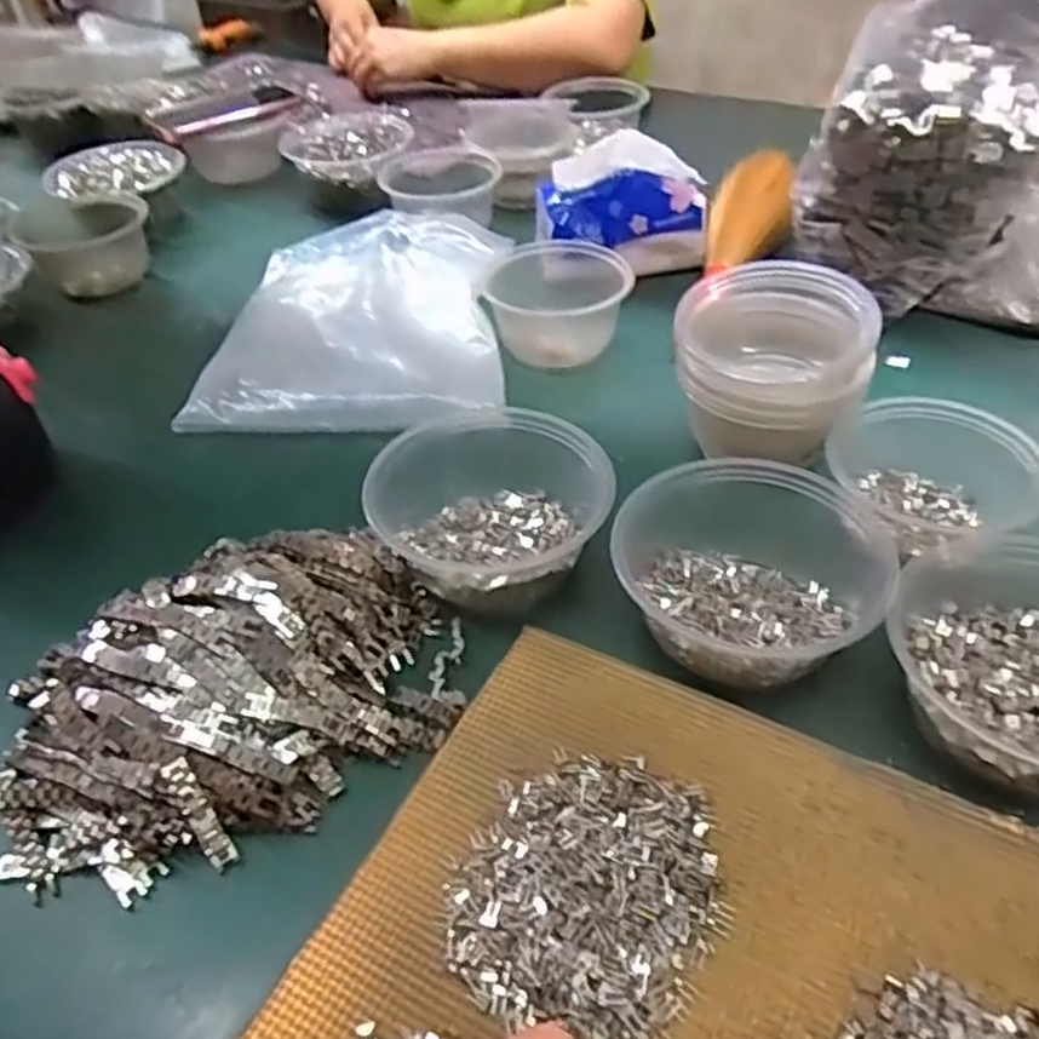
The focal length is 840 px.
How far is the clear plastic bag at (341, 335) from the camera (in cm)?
67.7
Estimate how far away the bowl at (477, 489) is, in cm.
49.7
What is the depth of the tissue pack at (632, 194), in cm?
72.8
